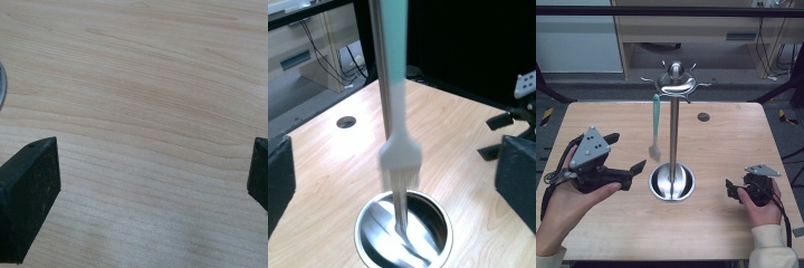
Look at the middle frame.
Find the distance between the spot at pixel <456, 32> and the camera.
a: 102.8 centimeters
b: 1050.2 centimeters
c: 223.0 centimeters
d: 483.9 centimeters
a: 102.8 centimeters

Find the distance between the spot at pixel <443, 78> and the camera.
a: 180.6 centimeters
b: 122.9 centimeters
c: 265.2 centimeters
b: 122.9 centimeters

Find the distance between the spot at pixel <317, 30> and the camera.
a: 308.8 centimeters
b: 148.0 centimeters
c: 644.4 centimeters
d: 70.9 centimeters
b: 148.0 centimeters

